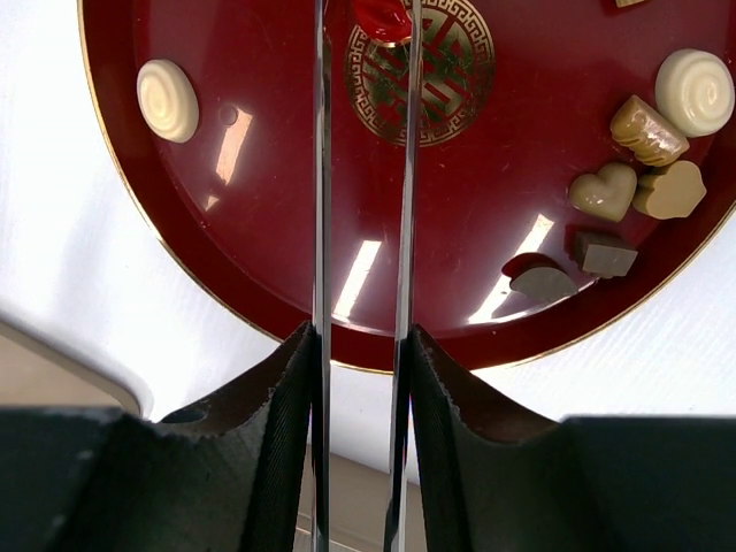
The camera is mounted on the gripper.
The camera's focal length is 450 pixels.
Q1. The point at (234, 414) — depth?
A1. 3.0 inches

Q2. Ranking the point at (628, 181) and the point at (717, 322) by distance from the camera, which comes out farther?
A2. the point at (717, 322)

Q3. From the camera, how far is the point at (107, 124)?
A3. 8.3 inches

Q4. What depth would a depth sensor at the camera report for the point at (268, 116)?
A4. 8.8 inches

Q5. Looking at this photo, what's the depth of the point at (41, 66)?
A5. 9.0 inches

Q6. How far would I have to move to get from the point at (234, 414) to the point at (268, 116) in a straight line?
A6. 7.2 inches

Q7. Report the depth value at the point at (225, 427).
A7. 2.6 inches

